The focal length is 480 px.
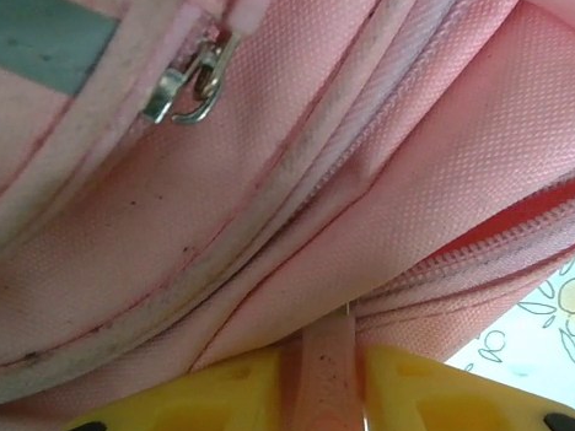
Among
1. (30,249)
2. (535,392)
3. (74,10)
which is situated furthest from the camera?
(535,392)

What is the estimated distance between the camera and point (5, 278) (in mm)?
74

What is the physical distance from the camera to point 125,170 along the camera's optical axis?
0.234 ft

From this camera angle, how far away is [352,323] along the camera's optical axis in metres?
0.088

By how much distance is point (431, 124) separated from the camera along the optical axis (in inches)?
2.92

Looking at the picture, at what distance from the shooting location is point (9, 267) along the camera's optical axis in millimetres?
73

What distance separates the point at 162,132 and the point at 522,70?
54mm

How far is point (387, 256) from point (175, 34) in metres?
0.044

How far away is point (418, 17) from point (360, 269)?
39mm

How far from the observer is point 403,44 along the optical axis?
67 mm

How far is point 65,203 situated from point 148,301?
0.021 meters

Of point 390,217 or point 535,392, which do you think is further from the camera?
point 535,392

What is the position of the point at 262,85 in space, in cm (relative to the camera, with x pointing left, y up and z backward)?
(0.4, 1.8, -6.7)

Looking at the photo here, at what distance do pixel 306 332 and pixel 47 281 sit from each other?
0.043 m

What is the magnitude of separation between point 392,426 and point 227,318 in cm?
3.2

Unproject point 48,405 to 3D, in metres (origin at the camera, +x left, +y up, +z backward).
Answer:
(0.041, -0.033, -0.086)

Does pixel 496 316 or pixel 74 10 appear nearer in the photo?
pixel 74 10

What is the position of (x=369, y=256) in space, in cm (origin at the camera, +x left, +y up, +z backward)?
(-1.3, -0.6, -7.5)

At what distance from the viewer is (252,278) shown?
8.0 cm

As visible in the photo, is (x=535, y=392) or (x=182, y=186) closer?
(x=182, y=186)

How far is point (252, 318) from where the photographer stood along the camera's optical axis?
0.080 m

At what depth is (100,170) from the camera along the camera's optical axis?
64mm

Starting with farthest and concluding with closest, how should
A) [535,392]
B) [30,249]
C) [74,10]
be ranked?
1. [535,392]
2. [30,249]
3. [74,10]
